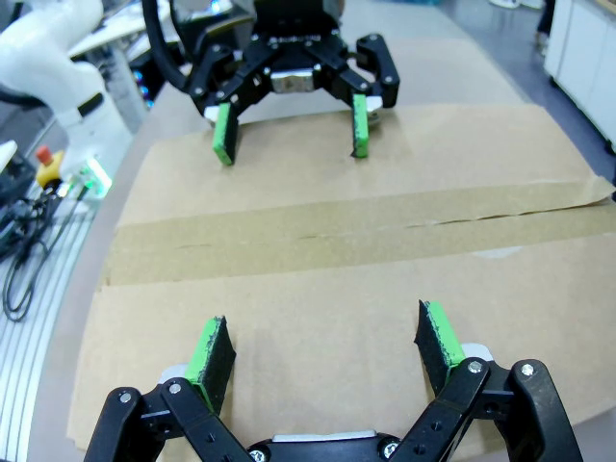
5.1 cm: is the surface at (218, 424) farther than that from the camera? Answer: Yes
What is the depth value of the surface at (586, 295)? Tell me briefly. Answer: Approximately 13.6 cm.
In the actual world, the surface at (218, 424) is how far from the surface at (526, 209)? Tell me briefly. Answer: approx 19.9 cm
